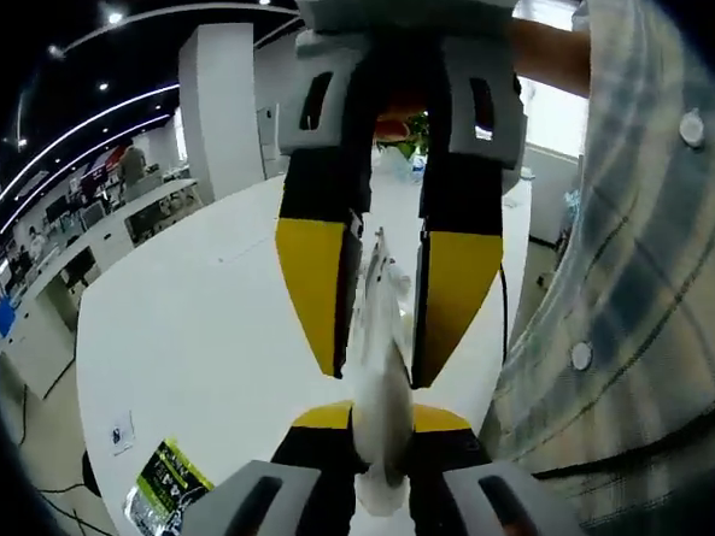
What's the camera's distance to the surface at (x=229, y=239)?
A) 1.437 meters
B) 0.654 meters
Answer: B)
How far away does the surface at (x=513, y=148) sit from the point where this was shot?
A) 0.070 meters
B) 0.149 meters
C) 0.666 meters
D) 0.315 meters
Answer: A)
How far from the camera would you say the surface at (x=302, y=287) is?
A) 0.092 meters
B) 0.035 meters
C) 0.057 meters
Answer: A)
